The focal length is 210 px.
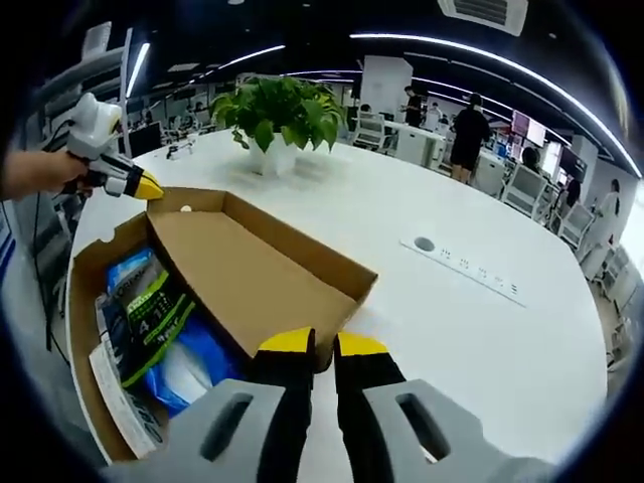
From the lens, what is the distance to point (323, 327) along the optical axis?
6.76 inches

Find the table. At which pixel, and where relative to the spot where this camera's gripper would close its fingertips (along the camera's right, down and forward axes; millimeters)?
[483, 332], offset (210, 75, 80)

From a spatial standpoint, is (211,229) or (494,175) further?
(494,175)

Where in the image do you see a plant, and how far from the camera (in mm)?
[277,111], 439 mm

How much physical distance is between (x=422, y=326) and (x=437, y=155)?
3134 millimetres

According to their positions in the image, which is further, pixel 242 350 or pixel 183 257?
pixel 183 257

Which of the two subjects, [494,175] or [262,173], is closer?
[262,173]

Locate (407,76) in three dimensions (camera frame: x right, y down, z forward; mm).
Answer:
(2144, -4098, 3925)

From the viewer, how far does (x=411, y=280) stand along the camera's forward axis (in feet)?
0.948

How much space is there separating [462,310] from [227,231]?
1.178 ft

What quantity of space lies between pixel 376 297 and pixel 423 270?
10.2 cm

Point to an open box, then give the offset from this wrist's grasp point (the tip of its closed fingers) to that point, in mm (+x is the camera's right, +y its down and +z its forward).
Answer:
(262, 267), offset (-81, -22, 109)

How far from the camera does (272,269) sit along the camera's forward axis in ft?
0.800

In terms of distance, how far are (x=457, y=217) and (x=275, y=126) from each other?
1.678ft

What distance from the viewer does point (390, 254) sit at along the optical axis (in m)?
0.335

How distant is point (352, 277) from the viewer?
0.241 m

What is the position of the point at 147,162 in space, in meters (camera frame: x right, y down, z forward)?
(-0.954, -0.411, 0.805)

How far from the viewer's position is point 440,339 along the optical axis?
8.16 inches

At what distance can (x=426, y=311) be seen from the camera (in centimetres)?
24.3

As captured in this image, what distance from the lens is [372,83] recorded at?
4.254 metres
